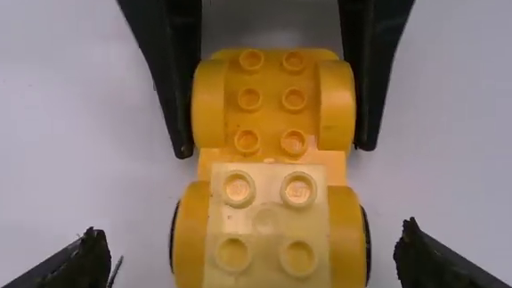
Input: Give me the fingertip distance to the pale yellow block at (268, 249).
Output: I estimate 6 mm.
